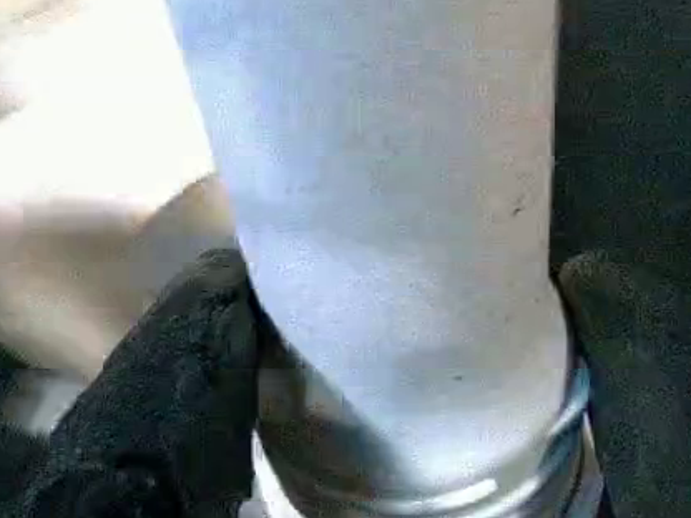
Distance, the spot at <352, 464> to the leg at <371, 108>, in metres? Tell me briefly.

Close to 0.049 m.

Give me the depth of the leg at <371, 108>. Measure in metres. Tell me briefly.

It's roughly 0.061 m from the lens.

which is nearer, the spot at <352, 464> or the spot at <627, 233>
Tell me briefly.

Should be the spot at <352, 464>.

Is the spot at <681, 233> at a shallower depth than the spot at <354, 102>? Write 1 for yes and 0 for no.

0

Tell me the distance between the camera and the spot at <489, 482>. Measure in metres. Tell me briefly.

0.086 m, roughly.

Work out how far the spot at <630, 176> is from the camera's viewpoint. Measure in metres. Tell me briefly.

I'd estimate 0.209 m.

Please give distance of the spot at <627, 233> from the spot at <489, 482>. Measure in metres. Tell me briefly.

Approximately 0.129 m.

